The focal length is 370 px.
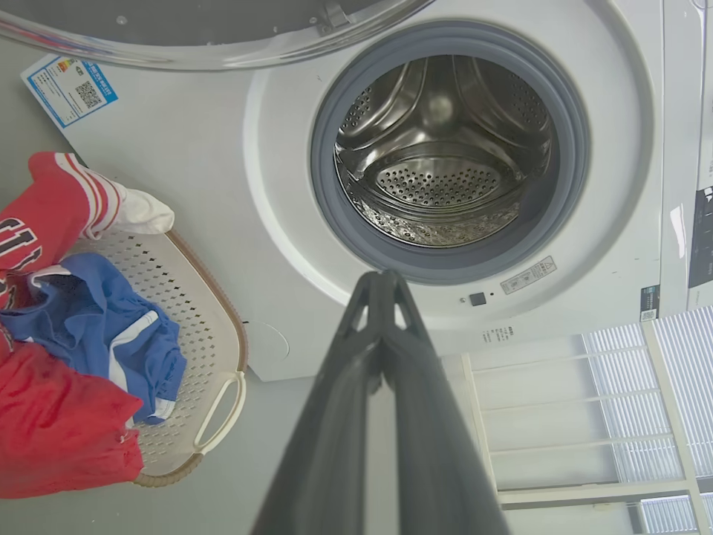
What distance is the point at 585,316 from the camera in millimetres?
515

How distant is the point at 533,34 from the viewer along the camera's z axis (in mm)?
351

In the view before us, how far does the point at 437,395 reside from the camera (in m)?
0.069

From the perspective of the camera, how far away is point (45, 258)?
1.137 ft

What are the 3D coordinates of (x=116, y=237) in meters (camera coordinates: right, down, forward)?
(-0.305, -0.039, 0.490)

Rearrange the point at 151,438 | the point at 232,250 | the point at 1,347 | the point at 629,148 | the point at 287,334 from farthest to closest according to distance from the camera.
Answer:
1. the point at 287,334
2. the point at 232,250
3. the point at 151,438
4. the point at 629,148
5. the point at 1,347

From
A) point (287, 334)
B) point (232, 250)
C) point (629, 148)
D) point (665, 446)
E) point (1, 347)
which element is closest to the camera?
point (1, 347)

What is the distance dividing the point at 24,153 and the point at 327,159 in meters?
0.389

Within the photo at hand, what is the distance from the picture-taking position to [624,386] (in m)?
1.706

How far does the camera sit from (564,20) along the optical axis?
13.23 inches

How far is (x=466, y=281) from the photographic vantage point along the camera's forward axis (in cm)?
54.6

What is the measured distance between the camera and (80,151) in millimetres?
517

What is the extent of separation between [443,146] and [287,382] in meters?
0.651

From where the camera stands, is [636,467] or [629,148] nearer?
[629,148]

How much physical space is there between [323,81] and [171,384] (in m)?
0.442

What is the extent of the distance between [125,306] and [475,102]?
712mm

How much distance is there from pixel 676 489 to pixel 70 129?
2.440m

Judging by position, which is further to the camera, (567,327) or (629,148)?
(567,327)

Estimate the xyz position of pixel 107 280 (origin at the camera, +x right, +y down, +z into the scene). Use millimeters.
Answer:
(-326, 17, 508)

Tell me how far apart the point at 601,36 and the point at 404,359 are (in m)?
0.432

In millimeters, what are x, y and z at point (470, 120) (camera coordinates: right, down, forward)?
(245, -321, 759)

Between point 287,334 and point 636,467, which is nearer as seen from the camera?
point 287,334

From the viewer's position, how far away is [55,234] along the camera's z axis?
34.5cm
